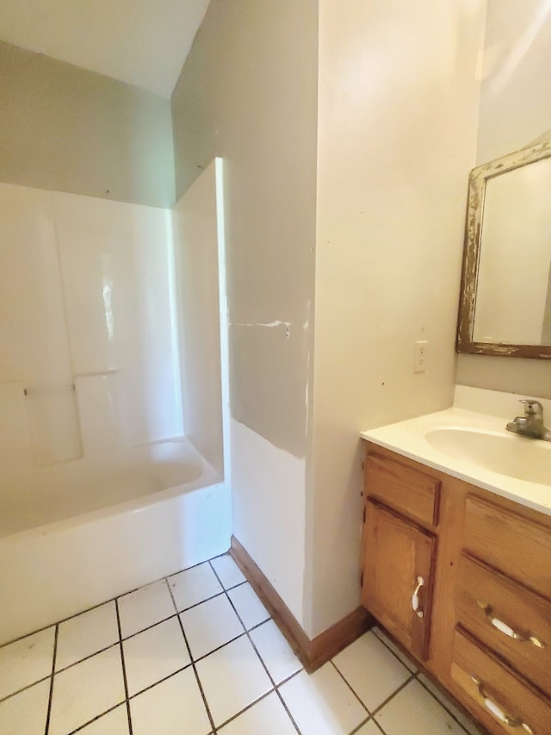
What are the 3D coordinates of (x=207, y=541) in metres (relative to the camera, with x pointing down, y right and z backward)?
(0.85, -0.33, -1.49)

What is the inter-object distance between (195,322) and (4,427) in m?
1.10

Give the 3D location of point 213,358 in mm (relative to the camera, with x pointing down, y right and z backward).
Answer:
(-43, -310, -1525)

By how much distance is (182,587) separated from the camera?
135cm

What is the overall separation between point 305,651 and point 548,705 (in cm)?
66

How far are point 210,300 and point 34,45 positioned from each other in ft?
4.79

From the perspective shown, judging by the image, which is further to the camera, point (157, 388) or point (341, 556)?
point (157, 388)

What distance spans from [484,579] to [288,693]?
28.3 inches

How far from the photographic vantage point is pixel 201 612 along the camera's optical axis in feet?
4.04

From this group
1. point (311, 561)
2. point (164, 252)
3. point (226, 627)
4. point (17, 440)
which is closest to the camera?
point (311, 561)

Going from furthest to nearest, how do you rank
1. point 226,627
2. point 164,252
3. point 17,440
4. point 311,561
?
1. point 164,252
2. point 17,440
3. point 226,627
4. point 311,561

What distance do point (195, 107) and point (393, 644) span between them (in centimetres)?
247

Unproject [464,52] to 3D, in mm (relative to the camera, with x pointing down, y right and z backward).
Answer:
(-1059, 635, -1030)

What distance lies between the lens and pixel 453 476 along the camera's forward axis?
78 centimetres

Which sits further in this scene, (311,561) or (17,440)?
(17,440)

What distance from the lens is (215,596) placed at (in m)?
1.30

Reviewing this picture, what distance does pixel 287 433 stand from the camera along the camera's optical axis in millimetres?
1046

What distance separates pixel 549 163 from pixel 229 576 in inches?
77.6

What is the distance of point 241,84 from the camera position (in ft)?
3.66

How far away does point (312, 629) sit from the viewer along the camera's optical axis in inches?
40.3

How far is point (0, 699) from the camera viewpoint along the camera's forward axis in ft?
3.11

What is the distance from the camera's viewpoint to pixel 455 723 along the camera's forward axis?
885mm

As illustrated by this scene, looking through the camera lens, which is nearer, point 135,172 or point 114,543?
point 114,543
